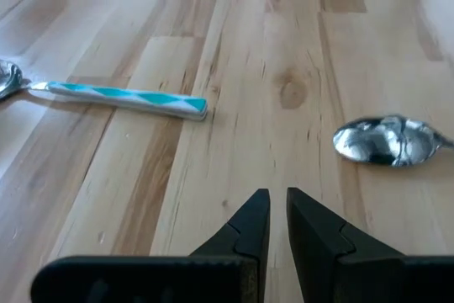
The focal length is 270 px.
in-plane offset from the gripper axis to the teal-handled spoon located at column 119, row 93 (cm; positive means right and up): [-9.2, 3.4]
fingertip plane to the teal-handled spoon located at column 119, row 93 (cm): 6.9
